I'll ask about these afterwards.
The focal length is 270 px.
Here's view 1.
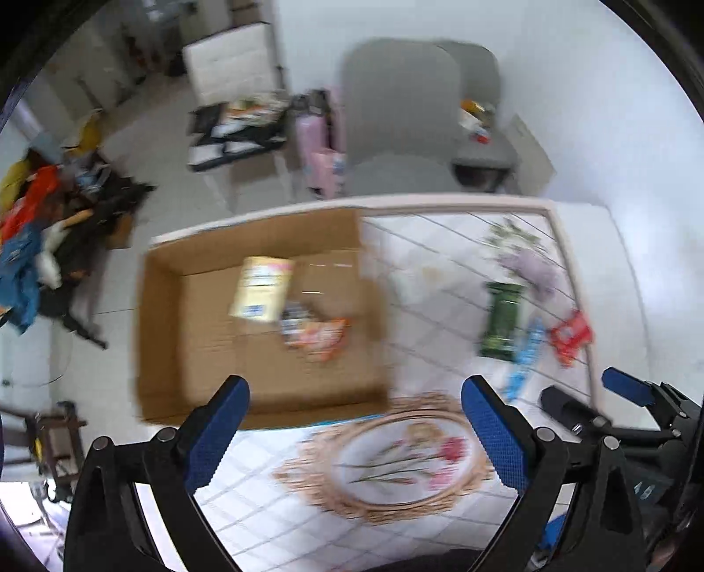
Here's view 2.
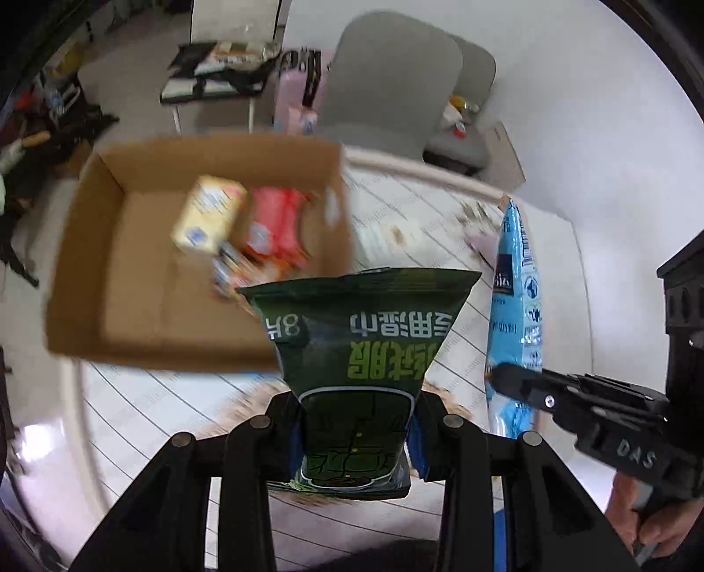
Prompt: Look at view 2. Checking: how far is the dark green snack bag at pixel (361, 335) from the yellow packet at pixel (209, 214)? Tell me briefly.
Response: About 0.287 m, straight-line.

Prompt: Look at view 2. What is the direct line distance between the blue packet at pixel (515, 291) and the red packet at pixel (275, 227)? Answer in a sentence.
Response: It comes to 0.269 m.

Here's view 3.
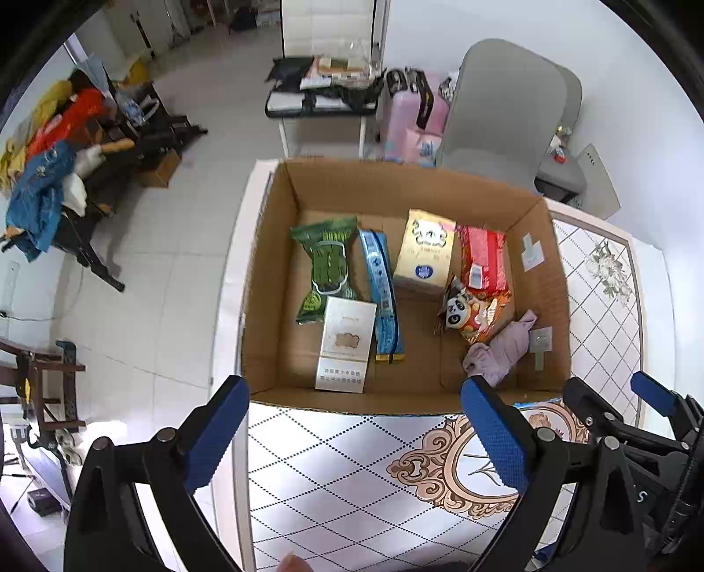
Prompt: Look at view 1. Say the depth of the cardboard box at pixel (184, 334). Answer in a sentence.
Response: The depth is 0.385 m.

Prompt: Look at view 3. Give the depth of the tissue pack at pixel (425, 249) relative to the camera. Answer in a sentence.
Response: That's 0.310 m.

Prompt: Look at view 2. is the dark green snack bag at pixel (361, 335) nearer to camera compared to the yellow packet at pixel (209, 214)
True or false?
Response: true

